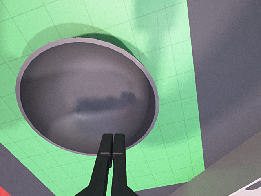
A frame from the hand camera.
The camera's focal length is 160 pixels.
Query: How big is the sideways gap from the hand to the key, and which way? Reply in plain English.
Result: 8.0 in right or so.
Query: With 1 in more along my pointing direction, would I still be short of the key?
Result: Yes.
